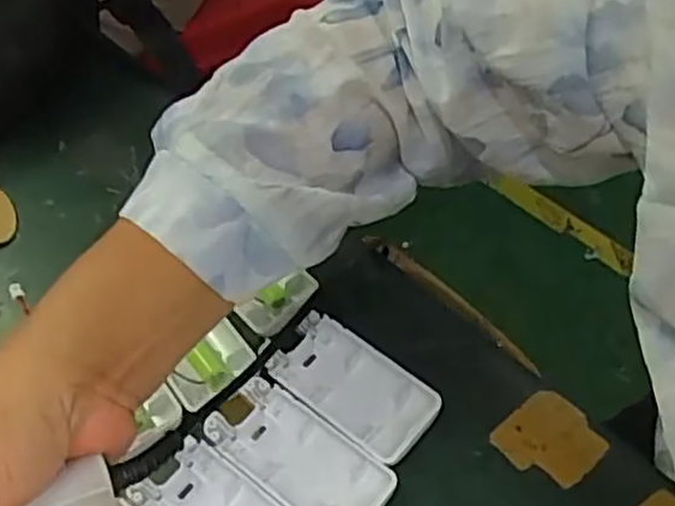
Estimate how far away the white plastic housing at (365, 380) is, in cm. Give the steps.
Endpoints: (298, 329), (431, 426)
Real size ≈ 8.5 cm
Apparent size = √((431 - 298)² + (426 - 329)²) = 165 px
Focal length ≈ 750 px
Distance = focal length · real size / apparent size = 750 · 8.5 / 165 = 38.6 cm
